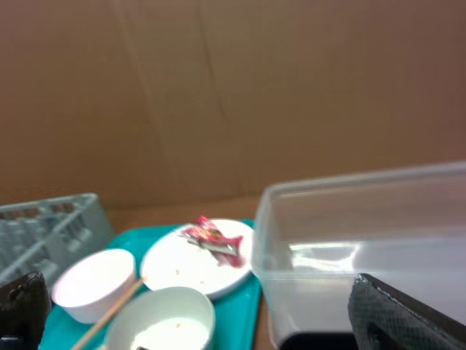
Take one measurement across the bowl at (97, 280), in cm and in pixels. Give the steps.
Actual size ~ 12.1 cm
Opposite edges: (66, 310), (126, 251)
Size in the image = sqrt((126 - 66)**2 + (310 - 251)**2) = 84 px
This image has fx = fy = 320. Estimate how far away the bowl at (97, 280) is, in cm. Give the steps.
Depth = focal length * actual size / size in the image = 320 * 12.1 / 84 = 46.1 cm
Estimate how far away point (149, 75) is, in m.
0.614
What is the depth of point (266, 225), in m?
0.375
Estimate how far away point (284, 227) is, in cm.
45.8
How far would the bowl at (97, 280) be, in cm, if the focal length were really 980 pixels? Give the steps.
Depth = focal length * actual size / size in the image = 980 * 12.1 / 84 = 141.2 cm
